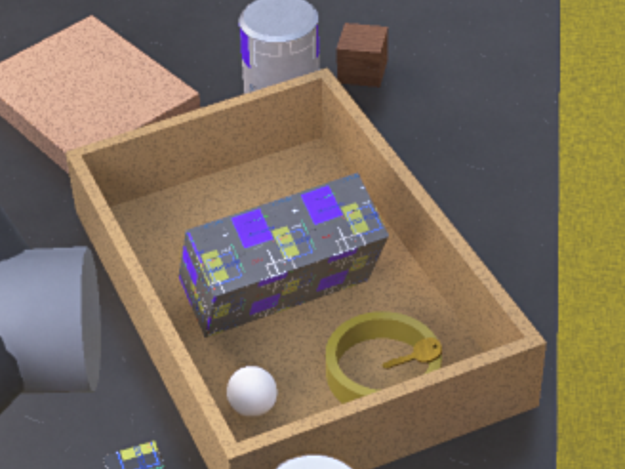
Input: I want to know how far the point at x=155, y=151 is from the camera. (Unit: metres) A rough figure will do. Just the number.
Output: 1.4
Input: How much distance lies between the point at x=155, y=151 and the point at x=355, y=262, point to point (metres)? A rough figure will do. Just the number.
Output: 0.2
Input: How far back from the lens is the point at x=572, y=380 (metres)? A rough figure will do. Just the number.
Output: 2.4
Input: How far does the camera sit from the point at x=475, y=325 (metres)? A rough figure will do. Just the number.
Output: 1.3
